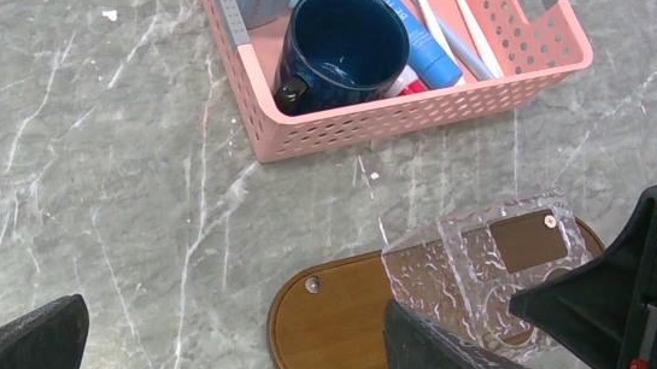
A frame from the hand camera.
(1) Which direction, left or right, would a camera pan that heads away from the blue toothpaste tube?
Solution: Left
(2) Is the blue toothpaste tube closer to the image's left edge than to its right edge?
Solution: No
